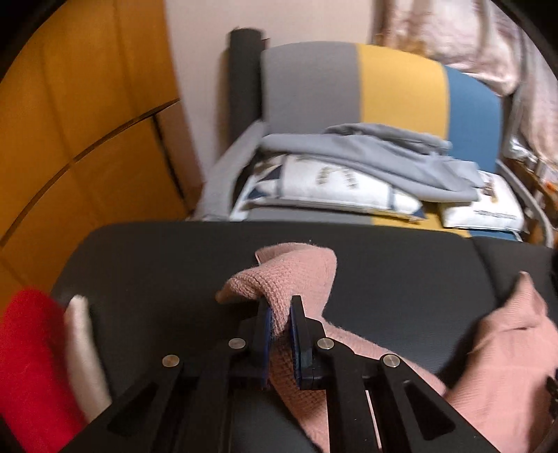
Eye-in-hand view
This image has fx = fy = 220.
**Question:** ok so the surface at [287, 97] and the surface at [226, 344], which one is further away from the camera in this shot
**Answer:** surface at [287, 97]

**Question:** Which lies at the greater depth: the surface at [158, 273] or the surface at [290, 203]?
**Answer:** surface at [290, 203]

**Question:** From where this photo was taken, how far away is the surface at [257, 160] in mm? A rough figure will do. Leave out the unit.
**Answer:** 729

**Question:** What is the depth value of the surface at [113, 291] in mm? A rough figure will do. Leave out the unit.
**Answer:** 268

